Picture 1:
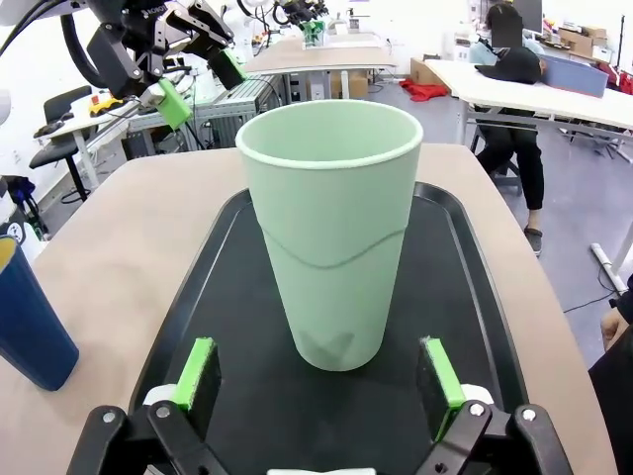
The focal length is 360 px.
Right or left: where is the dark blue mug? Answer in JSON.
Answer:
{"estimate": "left"}
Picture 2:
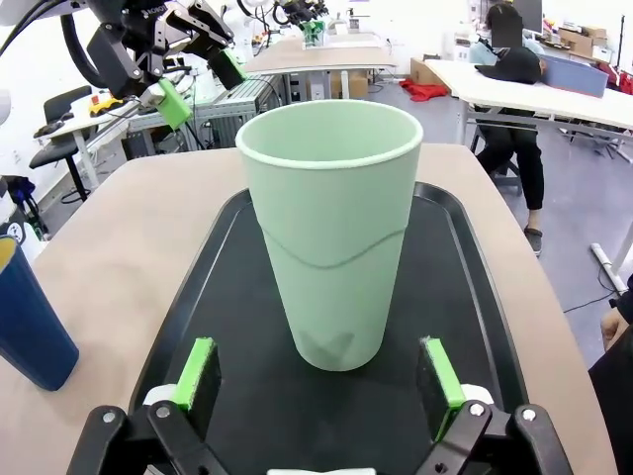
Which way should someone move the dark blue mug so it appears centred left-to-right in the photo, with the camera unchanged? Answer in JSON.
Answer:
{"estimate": "right"}
